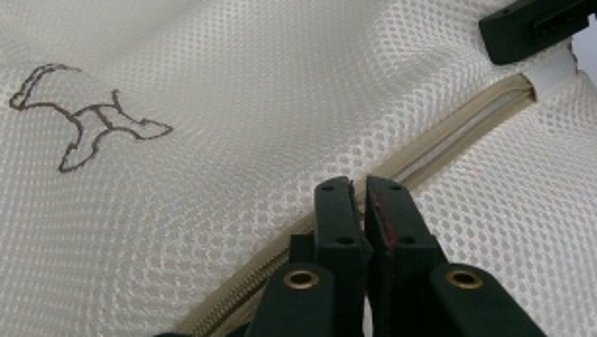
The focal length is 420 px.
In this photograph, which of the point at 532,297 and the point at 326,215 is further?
the point at 532,297

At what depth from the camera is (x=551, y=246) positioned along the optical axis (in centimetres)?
13.5

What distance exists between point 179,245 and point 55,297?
46 millimetres

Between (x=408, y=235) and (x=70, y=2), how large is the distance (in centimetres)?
28.0

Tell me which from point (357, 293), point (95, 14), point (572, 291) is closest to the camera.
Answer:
point (357, 293)

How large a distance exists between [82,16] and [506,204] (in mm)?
262

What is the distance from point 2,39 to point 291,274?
25.8 cm

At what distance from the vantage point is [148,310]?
0.329 ft

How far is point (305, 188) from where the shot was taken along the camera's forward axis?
0.116m

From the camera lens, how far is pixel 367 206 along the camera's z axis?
9.5 centimetres

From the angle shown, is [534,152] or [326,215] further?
[534,152]

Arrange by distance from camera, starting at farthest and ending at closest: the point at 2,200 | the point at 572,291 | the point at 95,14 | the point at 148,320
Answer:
the point at 95,14 > the point at 2,200 > the point at 572,291 > the point at 148,320

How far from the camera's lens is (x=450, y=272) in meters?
0.068

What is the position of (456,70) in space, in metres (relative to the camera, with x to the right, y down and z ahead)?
(0.062, -0.038, 0.165)

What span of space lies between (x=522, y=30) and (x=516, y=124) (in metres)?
0.036

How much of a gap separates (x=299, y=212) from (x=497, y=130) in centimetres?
9.6

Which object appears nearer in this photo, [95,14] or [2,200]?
[2,200]

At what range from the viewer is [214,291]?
0.101 m

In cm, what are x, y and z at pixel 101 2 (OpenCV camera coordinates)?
(-12.5, -10.5, 27.7)

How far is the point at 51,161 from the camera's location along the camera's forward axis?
17.4cm

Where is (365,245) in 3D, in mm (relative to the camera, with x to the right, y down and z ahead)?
(13, 15, 80)

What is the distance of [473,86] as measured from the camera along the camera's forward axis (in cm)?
16.4

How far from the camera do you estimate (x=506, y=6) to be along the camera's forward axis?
164mm
